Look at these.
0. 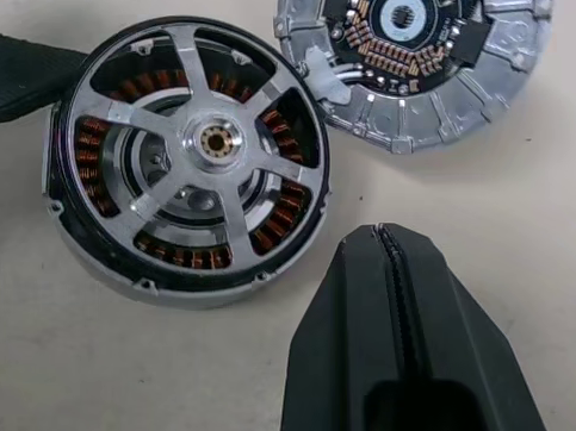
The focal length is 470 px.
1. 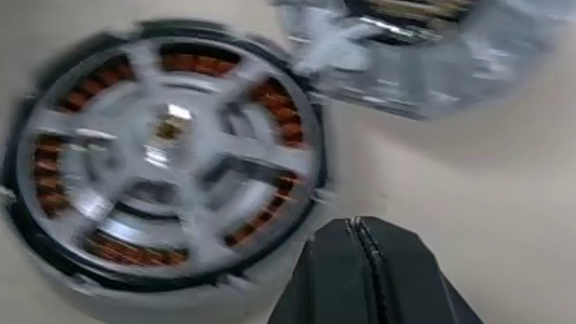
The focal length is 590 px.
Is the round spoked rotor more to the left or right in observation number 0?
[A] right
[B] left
[B] left
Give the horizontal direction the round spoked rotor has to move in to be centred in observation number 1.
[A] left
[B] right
[B] right
